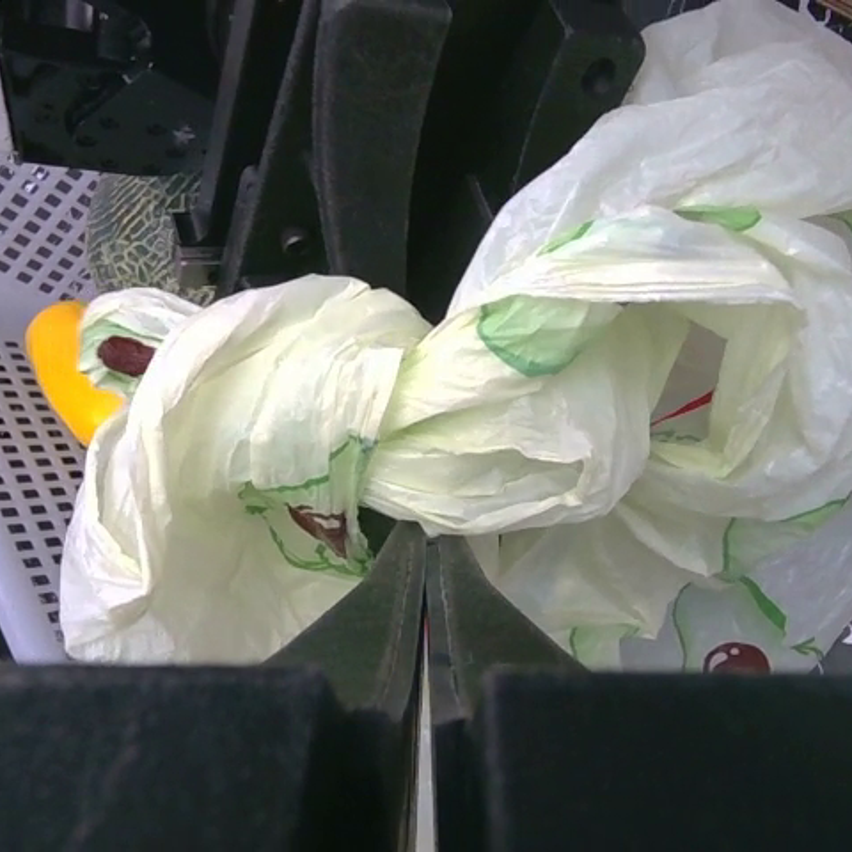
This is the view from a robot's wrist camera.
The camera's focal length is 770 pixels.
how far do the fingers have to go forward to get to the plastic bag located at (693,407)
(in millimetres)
16 millimetres.

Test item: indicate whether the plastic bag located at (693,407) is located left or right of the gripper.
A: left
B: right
B

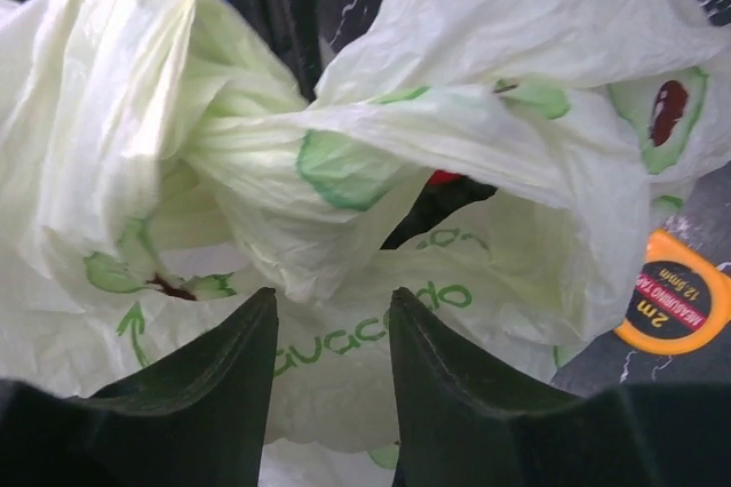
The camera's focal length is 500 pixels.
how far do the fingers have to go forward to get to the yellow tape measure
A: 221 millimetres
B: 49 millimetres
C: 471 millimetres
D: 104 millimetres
B

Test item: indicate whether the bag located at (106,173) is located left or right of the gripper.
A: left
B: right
A

